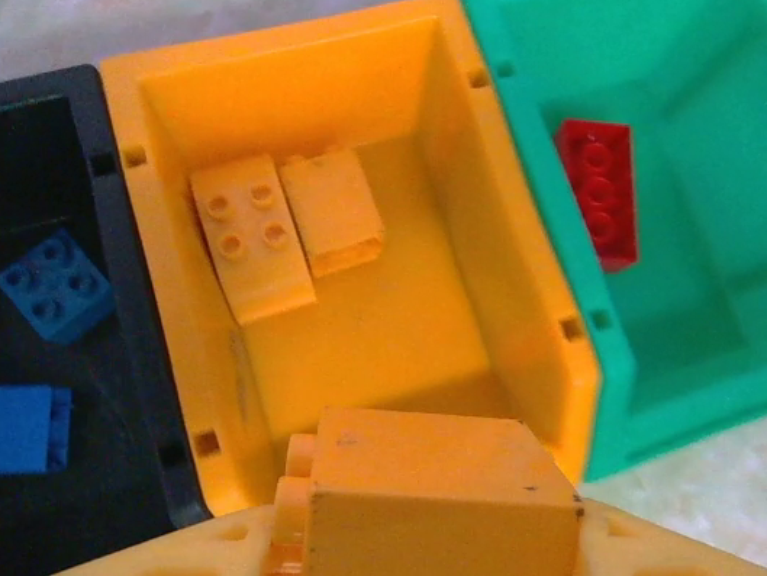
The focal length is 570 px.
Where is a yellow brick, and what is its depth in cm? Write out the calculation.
Position in the image: (244, 212)
Edge pixels: (229, 163), (275, 312)
Size in pixels = sqrt((275 - 229)**2 + (312 - 163)**2) = 156 px
Actual size ~ 6.0 cm
Distance = focal length * actual size / size in pixels = 570 * 6.0 / 156 = 21.9 cm
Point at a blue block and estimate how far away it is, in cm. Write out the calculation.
Position in the image: (54, 285)
Edge pixels: (28, 253), (89, 328)
Size in pixels = sqrt((89 - 28)**2 + (328 - 253)**2) = 97 px
Actual size ~ 3.6 cm
Distance = focal length * actual size / size in pixels = 570 * 3.6 / 97 = 21.2 cm
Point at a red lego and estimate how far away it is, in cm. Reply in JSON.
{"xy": [595, 154], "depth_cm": 25.1}
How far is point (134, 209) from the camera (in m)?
0.169
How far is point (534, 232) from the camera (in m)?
0.182
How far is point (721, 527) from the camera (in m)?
0.251
